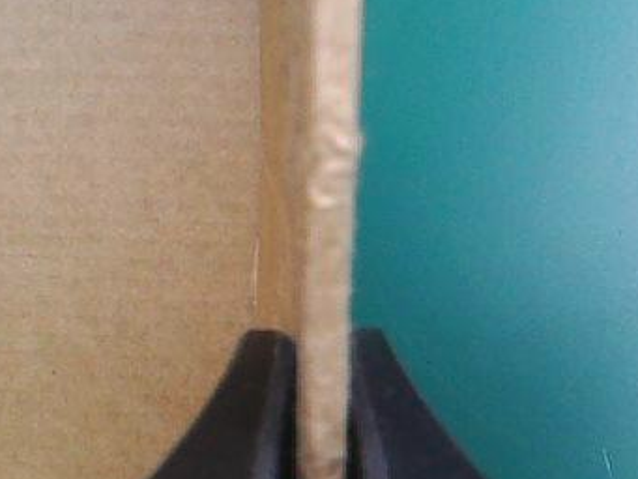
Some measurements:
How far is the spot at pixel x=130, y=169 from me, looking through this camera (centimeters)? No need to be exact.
18 cm

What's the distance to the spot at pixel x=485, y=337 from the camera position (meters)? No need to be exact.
0.42 m

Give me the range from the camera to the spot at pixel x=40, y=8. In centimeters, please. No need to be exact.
17 cm

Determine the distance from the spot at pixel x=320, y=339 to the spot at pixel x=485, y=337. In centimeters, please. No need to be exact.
32 cm

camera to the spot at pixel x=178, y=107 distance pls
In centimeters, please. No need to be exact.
18 cm

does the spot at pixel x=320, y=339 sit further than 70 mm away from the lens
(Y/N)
Y

